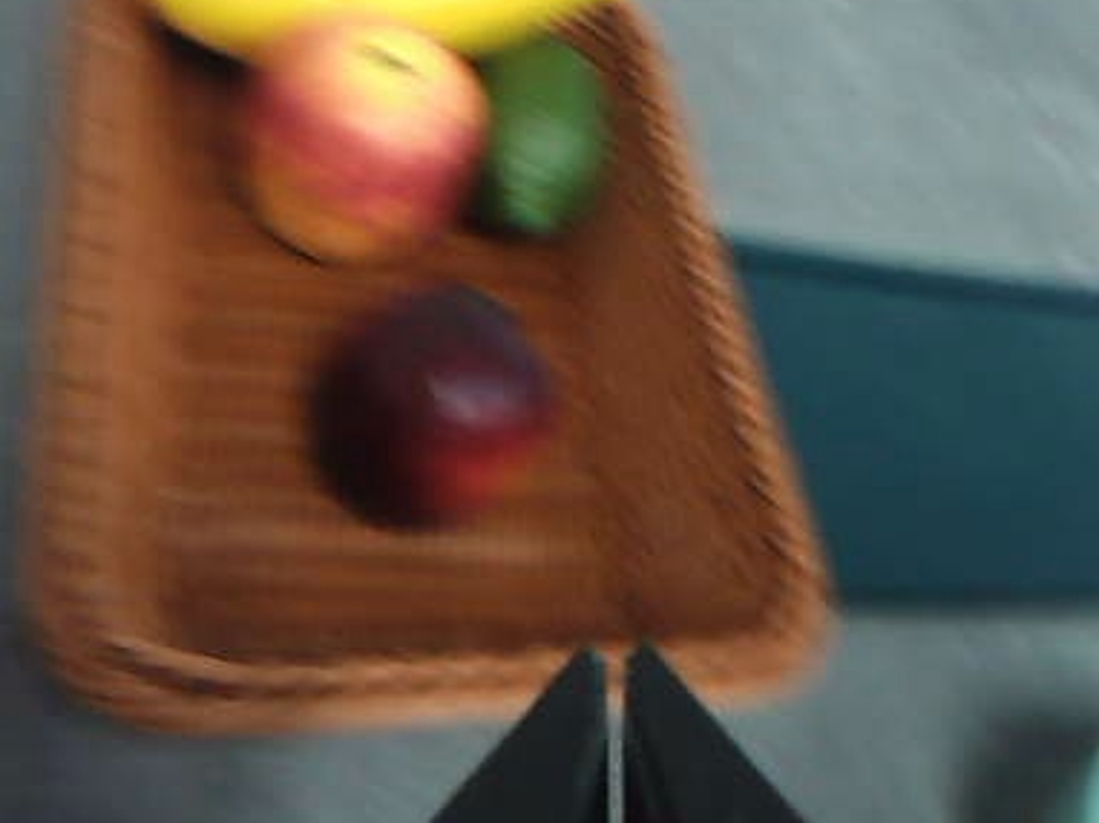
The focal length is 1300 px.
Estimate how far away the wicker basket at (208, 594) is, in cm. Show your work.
Physical size ≈ 19.5 cm
Edge pixels: (43, 314), (760, 373)
Size in the image = √((760 - 43)² + (373 - 314)²) = 719 px
Distance from the camera = focal length · physical size / size in the image = 1300 · 19.5 / 719 = 35.3 cm
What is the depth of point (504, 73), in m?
0.429
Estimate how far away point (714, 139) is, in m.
0.560
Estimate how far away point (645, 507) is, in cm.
39.0
